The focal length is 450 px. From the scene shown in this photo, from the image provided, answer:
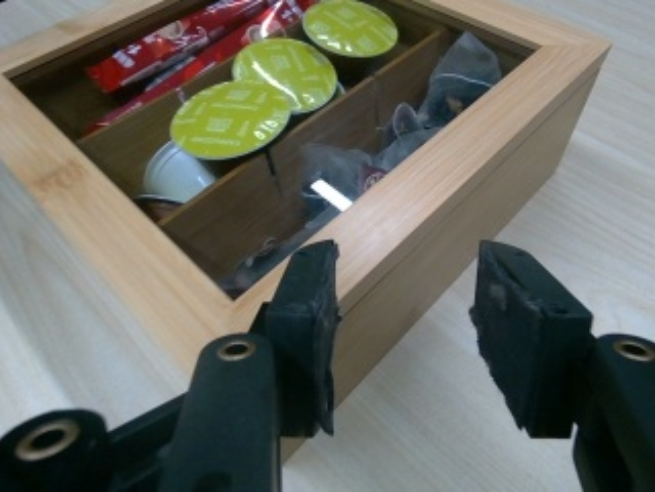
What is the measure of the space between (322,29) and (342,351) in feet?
0.571

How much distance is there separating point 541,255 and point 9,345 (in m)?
0.283

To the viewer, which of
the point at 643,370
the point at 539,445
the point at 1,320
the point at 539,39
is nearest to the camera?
the point at 643,370

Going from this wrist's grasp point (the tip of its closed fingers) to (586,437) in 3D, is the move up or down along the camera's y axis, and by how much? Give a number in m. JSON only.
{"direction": "down", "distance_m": 0.024}

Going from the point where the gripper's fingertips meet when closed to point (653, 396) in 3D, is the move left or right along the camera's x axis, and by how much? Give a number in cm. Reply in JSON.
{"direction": "right", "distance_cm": 2.3}

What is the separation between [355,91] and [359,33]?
2.09 inches

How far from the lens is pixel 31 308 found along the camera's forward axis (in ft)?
0.829

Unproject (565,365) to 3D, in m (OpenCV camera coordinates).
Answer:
(0.039, 0.020, 0.069)

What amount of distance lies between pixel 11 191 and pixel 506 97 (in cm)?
30.8

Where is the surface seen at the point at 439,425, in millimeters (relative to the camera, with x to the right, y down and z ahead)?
(49, 79, 192)

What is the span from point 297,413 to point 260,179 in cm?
13.7

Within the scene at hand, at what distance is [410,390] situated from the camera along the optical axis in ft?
0.664

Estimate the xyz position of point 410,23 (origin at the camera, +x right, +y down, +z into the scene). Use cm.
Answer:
(4.8, -12.9, 25.4)

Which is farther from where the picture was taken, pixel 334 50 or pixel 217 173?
pixel 334 50

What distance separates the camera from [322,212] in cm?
21.0

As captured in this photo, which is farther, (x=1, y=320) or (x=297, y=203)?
(x=1, y=320)

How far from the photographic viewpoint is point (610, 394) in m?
0.057

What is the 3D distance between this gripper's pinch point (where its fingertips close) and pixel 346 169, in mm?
100

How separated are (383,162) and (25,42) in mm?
192

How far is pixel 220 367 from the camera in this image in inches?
2.58

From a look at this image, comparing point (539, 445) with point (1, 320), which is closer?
point (539, 445)

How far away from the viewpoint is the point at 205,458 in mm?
50

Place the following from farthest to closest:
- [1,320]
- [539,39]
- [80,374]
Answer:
1. [1,320]
2. [80,374]
3. [539,39]

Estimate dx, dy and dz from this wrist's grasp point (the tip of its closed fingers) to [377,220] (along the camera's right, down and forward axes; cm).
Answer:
(-0.2, -1.5, 4.0)

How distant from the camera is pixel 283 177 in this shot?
208mm

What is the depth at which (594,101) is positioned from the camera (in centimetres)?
30.1

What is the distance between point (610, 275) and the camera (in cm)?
22.3
